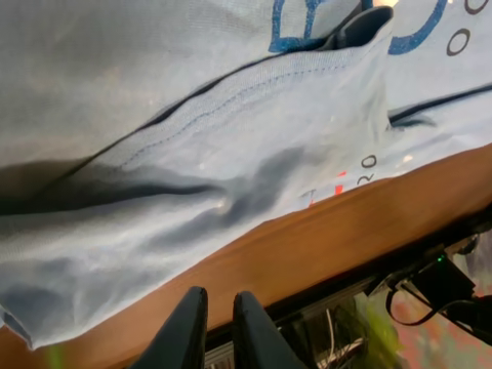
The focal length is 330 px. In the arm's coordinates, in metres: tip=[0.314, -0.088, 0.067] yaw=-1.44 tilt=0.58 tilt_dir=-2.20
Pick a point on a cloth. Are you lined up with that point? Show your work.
Cloth: at (126, 101)
Going straight down, the gripper lands at: (144, 143)
Gap right in the picture ≈ -0.002 m
Gap up in the picture ≈ 0.020 m
Picture right, in the arm's axes = (cos(yaw), sin(yaw)) = (cos(-1.44), sin(-1.44)) = (0.130, -0.991)
Picture up, in the arm's axes = (-sin(yaw), cos(yaw)) = (0.991, 0.130)
Move = gap right × picture right + gap up × picture up = -0.002 × (0.130, -0.991) + 0.020 × (0.991, 0.130) = (0.020, 0.005) m
Goal = tip + move = (0.314, -0.088) + (0.020, 0.005) = (0.334, -0.083) m
Distance to move = √(0.020² + 0.005²) = 0.021 m
Lined up (within 0.02 m)? 0.021 ≥ 0.02, so no
